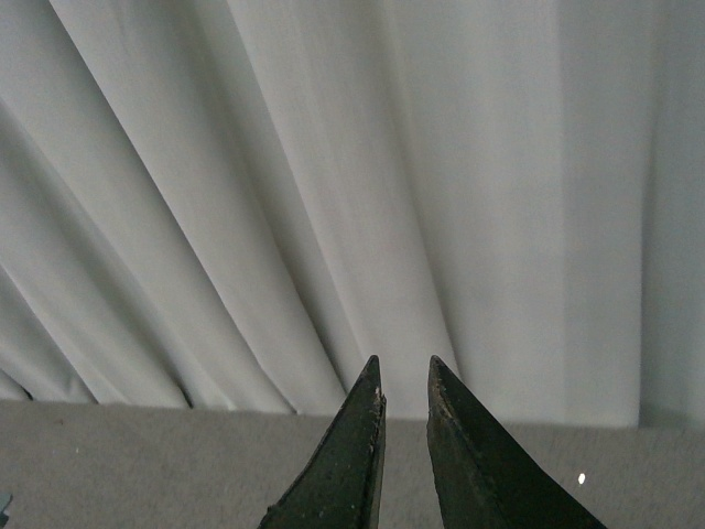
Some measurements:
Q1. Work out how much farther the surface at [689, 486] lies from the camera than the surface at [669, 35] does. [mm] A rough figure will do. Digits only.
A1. 100

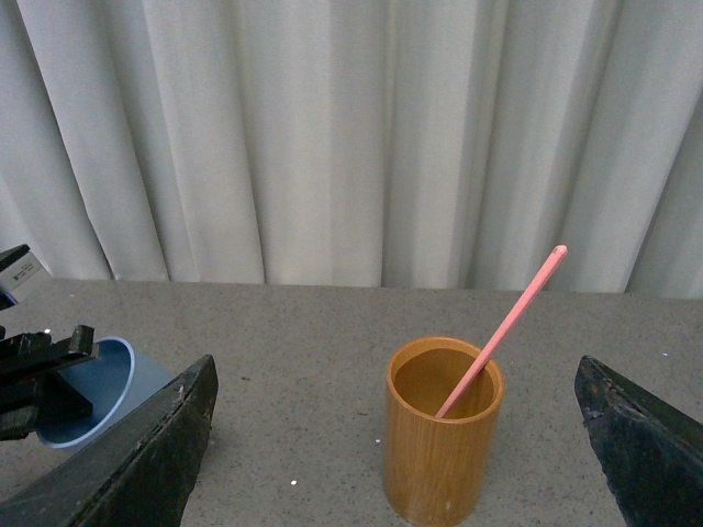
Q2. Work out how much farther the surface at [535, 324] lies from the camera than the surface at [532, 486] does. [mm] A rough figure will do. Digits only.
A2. 190

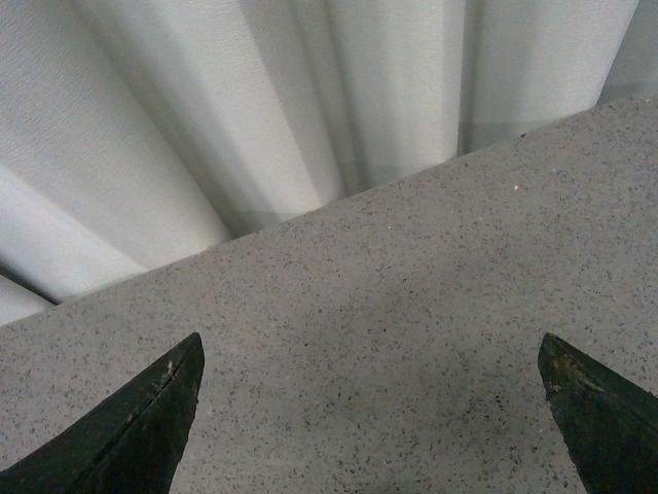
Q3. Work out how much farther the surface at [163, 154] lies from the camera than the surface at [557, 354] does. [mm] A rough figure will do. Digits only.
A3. 204

